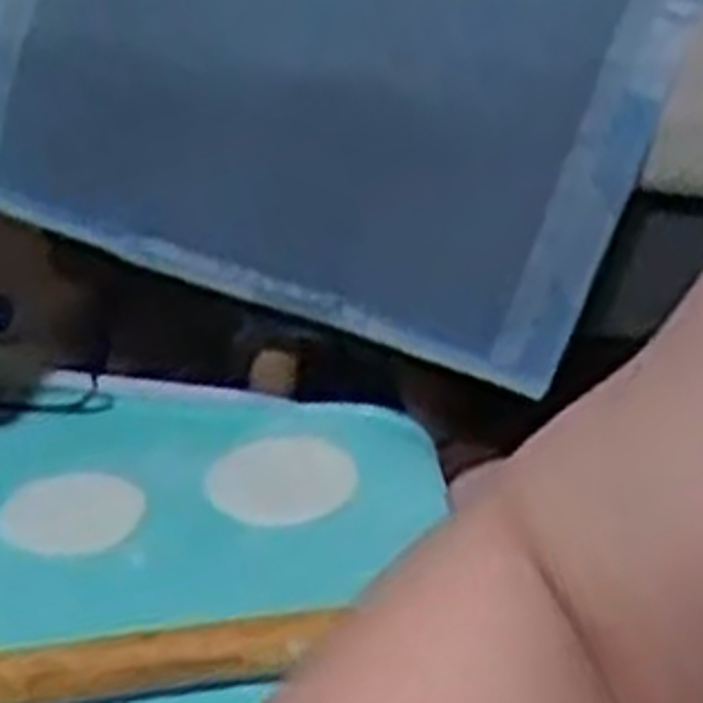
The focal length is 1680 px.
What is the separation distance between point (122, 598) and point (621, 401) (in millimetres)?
432

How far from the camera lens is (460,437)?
167.7 cm

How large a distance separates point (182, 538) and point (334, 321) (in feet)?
2.52

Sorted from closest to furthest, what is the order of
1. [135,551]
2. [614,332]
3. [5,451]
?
[135,551], [5,451], [614,332]

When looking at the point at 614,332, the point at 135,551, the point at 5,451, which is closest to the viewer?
the point at 135,551

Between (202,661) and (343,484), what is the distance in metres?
0.16

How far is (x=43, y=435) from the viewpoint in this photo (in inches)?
34.93

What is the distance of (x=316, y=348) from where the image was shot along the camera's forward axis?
5.112 ft

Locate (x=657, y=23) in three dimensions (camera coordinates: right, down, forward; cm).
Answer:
(24.6, -26.4, 142.8)

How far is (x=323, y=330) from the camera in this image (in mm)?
1551

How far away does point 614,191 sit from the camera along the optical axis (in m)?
1.44

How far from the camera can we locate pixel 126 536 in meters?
0.79

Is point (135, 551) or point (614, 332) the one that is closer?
point (135, 551)

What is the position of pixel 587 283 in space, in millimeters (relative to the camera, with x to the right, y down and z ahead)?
(200, -57, 1473)

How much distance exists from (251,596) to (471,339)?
0.76m

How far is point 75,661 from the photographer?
0.67 metres

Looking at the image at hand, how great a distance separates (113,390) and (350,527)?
0.578 feet

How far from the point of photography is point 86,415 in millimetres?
895

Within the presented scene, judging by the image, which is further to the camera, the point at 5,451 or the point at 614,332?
the point at 614,332

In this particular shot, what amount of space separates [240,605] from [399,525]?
0.09 meters

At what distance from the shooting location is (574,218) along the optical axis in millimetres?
1437

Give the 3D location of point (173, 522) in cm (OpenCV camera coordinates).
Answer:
(-8.5, 8.2, 80.1)
